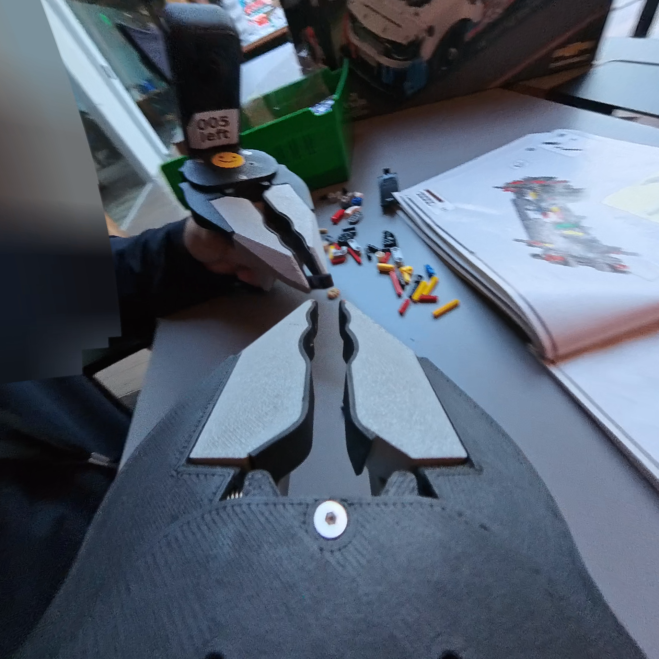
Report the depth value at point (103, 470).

approximately 240 mm

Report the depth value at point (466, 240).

approximately 241 mm

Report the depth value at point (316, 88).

approximately 472 mm

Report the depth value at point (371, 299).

approximately 259 mm

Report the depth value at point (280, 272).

approximately 178 mm

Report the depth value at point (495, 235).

approximately 237 mm

